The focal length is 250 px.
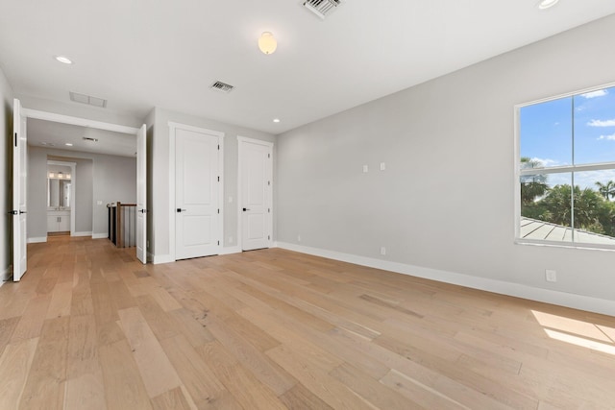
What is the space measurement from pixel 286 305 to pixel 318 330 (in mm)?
585

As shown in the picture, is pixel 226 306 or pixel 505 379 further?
pixel 226 306

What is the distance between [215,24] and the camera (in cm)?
240

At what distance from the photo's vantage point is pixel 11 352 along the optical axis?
170 centimetres

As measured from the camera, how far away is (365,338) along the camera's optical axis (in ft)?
6.32

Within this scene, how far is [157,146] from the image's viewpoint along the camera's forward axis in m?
4.41

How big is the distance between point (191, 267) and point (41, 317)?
193 cm

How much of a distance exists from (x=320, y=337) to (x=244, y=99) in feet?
12.1

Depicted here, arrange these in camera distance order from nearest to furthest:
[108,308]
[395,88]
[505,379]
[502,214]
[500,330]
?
[505,379] → [500,330] → [108,308] → [502,214] → [395,88]

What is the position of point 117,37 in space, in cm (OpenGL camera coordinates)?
(-195, 172, -257)

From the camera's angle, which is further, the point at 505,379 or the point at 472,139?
the point at 472,139

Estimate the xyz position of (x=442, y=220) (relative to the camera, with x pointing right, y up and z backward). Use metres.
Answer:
(1.83, -0.21, -3.38)

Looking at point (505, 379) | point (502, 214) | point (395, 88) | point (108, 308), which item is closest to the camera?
point (505, 379)

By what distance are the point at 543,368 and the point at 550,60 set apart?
297 centimetres

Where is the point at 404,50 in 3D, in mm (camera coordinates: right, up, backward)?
(1088, 1744, -2814)

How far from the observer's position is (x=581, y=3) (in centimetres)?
220

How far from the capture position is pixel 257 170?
19.2 ft

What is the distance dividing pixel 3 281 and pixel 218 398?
3869 mm

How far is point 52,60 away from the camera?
2.96 meters

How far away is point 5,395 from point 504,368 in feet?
9.39

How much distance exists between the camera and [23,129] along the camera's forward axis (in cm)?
361

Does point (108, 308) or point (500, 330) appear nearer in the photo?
point (500, 330)

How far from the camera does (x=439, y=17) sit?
7.64 ft
